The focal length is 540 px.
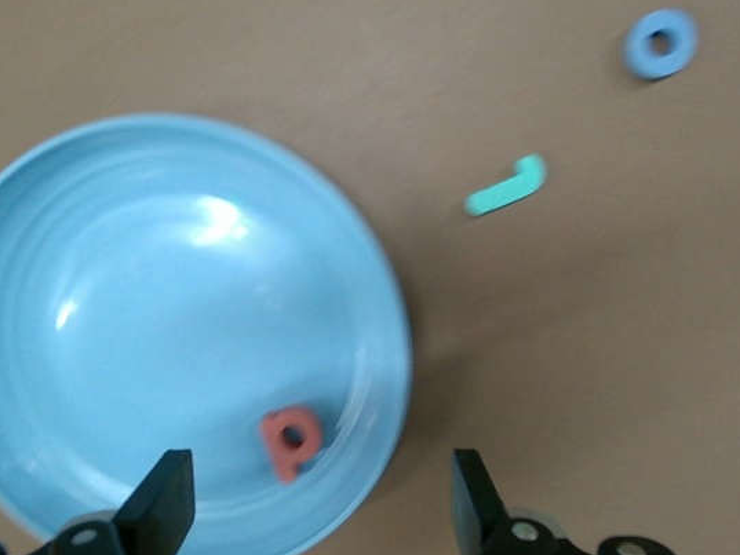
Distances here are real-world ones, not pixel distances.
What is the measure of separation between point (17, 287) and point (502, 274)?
21.1cm

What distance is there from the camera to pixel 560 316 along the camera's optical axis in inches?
9.20

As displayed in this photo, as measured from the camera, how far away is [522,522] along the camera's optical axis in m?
0.11

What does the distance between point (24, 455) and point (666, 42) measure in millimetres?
323

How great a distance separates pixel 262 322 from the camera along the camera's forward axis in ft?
0.76

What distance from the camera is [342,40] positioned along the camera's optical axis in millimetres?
217

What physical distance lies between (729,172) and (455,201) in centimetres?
11.4

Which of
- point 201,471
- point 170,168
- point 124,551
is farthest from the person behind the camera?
point 201,471

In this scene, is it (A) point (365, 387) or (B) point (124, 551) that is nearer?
(B) point (124, 551)

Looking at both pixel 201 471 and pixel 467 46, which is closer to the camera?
pixel 467 46

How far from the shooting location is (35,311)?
230 mm

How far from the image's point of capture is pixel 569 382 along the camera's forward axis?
0.24 meters

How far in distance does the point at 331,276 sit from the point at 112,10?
0.14 m

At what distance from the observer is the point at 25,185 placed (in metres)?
0.21

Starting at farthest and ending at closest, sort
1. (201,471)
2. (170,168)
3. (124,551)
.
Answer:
(201,471) > (170,168) > (124,551)

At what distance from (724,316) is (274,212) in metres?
0.20

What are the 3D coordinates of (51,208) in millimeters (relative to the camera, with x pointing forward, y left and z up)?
(221, 135, 29)

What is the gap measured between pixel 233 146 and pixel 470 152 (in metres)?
0.10

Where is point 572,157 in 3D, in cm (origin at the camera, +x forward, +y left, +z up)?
(22.3, -8.4, 5.0)

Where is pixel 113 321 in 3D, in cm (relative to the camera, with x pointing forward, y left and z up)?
(23.2, 11.3, -1.9)

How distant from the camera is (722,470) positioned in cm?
24.3

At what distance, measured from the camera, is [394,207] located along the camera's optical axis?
0.23 meters

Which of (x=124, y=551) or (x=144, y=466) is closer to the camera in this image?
(x=124, y=551)
